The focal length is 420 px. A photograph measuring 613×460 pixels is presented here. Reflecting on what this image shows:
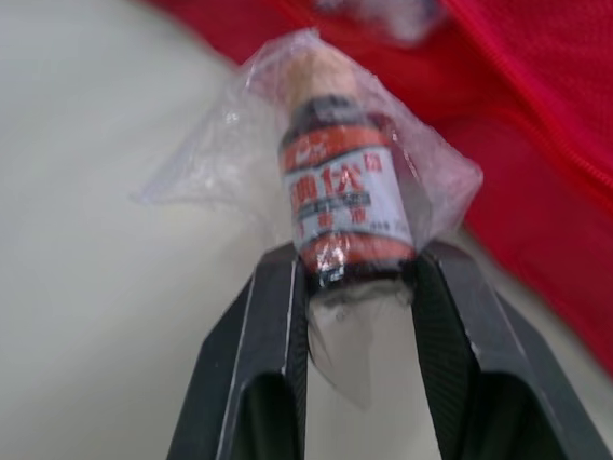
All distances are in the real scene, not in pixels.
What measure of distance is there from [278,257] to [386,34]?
13.2 cm

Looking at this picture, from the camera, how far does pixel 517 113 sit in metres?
0.15

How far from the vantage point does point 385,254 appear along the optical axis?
0.08 m

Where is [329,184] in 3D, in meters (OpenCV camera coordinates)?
(0.005, -0.009, 0.085)

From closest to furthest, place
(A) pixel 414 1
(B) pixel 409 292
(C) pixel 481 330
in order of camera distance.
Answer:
(C) pixel 481 330 → (B) pixel 409 292 → (A) pixel 414 1

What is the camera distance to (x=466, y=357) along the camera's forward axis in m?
0.06

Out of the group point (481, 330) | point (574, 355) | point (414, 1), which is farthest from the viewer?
point (414, 1)

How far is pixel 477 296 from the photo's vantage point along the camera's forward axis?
0.07 m

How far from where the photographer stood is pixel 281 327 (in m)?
0.06

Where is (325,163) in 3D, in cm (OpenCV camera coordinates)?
(0.4, -1.4, 8.6)

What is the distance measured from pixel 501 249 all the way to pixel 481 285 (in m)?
0.07

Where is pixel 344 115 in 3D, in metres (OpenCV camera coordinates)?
(0.008, -0.025, 0.091)

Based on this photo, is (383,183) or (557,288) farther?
(557,288)

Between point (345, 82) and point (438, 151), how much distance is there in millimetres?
35

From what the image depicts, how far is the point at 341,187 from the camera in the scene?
83 millimetres

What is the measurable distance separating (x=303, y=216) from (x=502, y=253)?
8.1 centimetres

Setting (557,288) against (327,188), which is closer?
(327,188)

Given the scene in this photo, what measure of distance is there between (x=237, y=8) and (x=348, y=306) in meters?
0.16

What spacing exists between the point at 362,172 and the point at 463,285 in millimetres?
30

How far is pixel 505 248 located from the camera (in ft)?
0.44

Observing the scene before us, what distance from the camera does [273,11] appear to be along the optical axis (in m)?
0.18

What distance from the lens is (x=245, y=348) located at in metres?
0.06
